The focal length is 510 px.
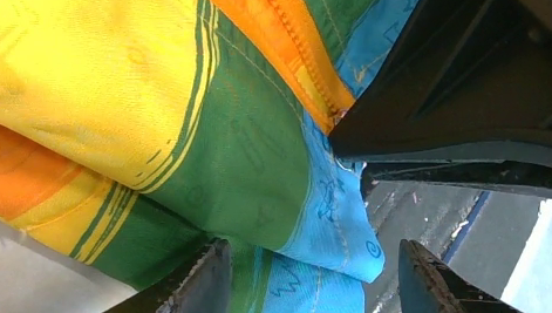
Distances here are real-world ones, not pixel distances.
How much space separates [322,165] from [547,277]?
0.237 metres

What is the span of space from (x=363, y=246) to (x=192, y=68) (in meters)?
0.089

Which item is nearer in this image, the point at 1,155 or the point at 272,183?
the point at 1,155

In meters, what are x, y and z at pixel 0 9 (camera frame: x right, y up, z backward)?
(-0.047, 0.025, -0.091)

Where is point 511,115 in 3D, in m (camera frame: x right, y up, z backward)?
(0.061, 0.011, -0.127)

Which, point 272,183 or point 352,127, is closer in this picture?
point 272,183

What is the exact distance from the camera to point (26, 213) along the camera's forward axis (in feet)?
0.397

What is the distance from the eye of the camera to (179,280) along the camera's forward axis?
0.108m

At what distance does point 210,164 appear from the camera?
129 mm

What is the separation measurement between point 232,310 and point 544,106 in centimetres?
10.3

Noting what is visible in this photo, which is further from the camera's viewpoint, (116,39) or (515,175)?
(515,175)

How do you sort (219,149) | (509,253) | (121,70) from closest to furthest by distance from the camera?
(121,70) < (219,149) < (509,253)

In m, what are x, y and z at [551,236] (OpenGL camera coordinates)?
(0.187, -0.054, -0.326)

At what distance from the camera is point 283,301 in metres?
0.158

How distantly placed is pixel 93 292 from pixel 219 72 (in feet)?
0.230

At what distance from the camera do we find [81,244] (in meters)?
0.130

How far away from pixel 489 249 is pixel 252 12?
0.638 ft

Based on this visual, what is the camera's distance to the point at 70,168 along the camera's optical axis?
0.122 meters

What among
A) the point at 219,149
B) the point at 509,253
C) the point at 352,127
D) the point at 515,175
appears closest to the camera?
the point at 219,149

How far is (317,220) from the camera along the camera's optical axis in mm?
161

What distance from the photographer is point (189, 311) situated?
98mm

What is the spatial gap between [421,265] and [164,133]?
67 millimetres

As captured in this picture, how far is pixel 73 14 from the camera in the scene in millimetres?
102
